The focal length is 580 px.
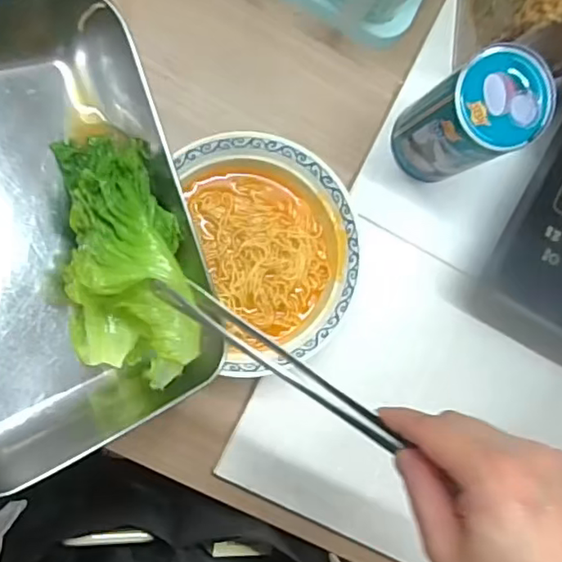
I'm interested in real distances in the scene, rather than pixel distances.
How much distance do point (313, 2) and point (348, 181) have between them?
0.159 metres

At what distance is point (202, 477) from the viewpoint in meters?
0.509

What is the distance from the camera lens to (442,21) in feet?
1.893

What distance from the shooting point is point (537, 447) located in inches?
11.07

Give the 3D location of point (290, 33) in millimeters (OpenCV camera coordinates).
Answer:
(4, -220, 562)

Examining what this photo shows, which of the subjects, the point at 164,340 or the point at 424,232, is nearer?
the point at 164,340

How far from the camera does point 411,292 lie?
22.08 inches

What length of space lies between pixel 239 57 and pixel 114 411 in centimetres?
34.1

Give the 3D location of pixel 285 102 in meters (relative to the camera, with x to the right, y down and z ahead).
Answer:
(-0.001, -0.161, 0.568)

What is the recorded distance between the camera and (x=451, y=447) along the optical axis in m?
0.286

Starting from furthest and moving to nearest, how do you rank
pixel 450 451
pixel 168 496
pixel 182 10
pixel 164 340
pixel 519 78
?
pixel 168 496 → pixel 182 10 → pixel 519 78 → pixel 164 340 → pixel 450 451

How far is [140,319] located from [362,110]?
1.048ft

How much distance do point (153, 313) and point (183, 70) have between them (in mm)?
273

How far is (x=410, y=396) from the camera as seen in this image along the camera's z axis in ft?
1.815

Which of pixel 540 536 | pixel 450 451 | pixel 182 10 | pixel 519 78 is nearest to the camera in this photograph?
pixel 540 536

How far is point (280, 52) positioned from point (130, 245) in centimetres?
29.8

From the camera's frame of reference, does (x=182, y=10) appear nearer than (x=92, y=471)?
Yes

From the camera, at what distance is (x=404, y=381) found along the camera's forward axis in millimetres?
555

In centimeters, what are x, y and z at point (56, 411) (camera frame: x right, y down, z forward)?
(-15.1, 8.8, 36.8)

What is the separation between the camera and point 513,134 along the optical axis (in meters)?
0.462

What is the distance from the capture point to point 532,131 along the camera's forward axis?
46.3cm

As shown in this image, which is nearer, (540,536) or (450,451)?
(540,536)

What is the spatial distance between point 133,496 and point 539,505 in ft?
1.427
